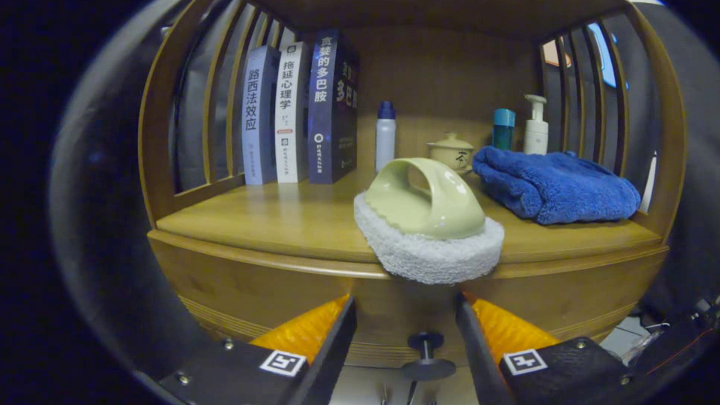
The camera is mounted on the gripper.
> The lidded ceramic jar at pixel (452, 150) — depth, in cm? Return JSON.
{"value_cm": 34.0}
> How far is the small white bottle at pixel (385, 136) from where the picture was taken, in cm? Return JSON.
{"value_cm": 36.2}
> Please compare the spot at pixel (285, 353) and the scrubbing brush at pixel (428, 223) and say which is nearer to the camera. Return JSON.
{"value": "spot at pixel (285, 353)"}
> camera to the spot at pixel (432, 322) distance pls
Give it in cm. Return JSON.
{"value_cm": 13.9}
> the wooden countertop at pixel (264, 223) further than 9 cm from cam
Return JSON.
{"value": true}
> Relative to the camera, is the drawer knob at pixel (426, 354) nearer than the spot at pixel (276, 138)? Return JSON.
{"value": true}
